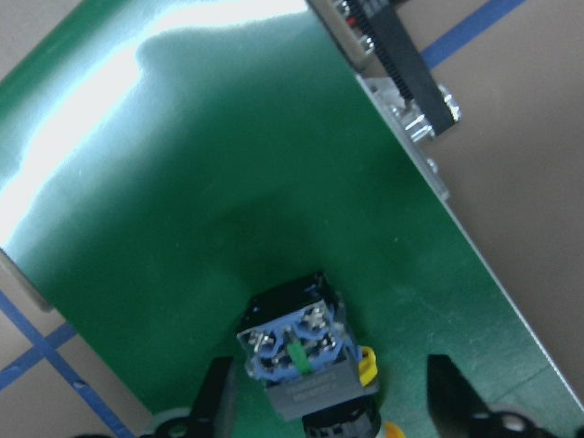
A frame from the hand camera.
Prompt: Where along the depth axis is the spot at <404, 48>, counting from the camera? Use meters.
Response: about 0.206 m

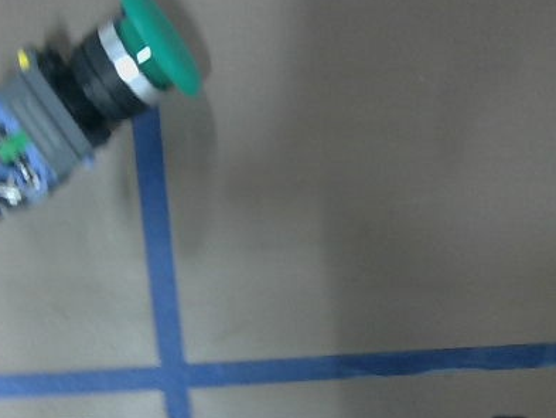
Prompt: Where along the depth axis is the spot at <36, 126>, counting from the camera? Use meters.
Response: about 0.201 m

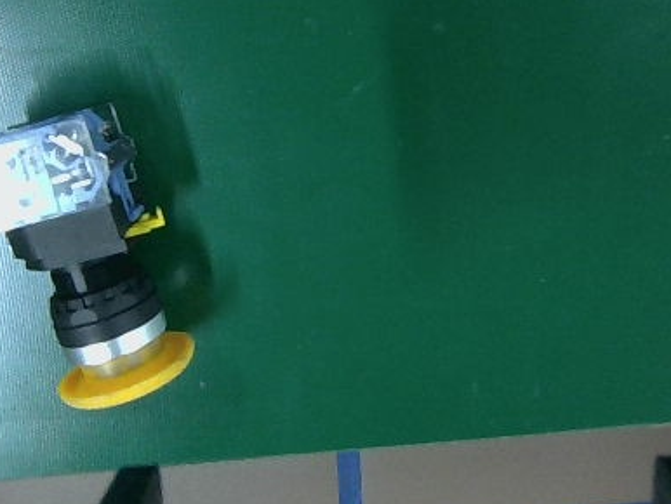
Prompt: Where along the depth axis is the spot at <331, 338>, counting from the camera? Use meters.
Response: about 0.212 m

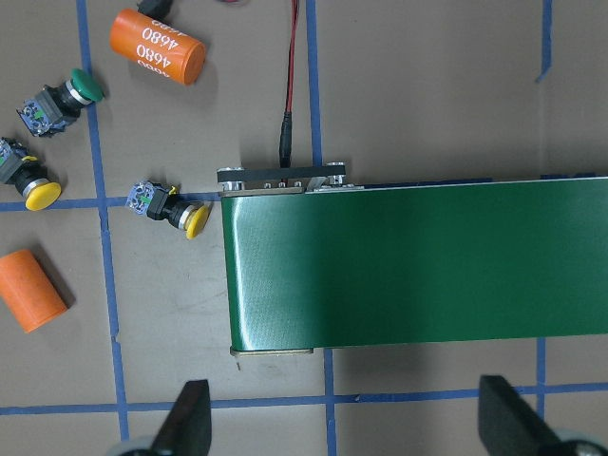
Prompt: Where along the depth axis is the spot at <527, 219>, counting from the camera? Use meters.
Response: about 0.405 m

